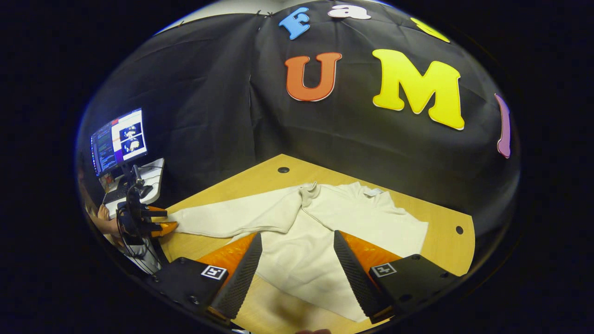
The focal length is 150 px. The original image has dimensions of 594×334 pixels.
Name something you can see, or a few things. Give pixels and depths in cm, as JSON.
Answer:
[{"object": "cream sweatshirt", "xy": [325, 232], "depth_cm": 35.9}]

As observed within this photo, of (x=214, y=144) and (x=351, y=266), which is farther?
(x=214, y=144)

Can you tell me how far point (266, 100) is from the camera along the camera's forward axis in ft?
2.561

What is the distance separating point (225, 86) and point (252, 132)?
412 millimetres

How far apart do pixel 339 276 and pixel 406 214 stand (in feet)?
1.151

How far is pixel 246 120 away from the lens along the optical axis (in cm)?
88.8

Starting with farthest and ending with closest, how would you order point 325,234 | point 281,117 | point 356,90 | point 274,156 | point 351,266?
point 274,156 > point 281,117 > point 356,90 > point 325,234 > point 351,266

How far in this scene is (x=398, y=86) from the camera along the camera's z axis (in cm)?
36.0

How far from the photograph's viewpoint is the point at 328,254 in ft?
0.929

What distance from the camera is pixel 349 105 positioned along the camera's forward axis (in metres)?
0.525

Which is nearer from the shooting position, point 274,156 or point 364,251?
point 364,251

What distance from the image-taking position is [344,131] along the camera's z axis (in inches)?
23.22

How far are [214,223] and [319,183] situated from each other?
43.7 centimetres

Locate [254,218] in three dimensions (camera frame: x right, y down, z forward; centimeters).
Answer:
(-12.7, 15.8, 40.3)

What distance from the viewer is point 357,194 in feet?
1.724

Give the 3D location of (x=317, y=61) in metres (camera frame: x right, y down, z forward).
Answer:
(0.092, -0.570, 0.501)

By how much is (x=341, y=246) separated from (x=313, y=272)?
0.201 meters

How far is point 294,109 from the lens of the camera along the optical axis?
693 mm
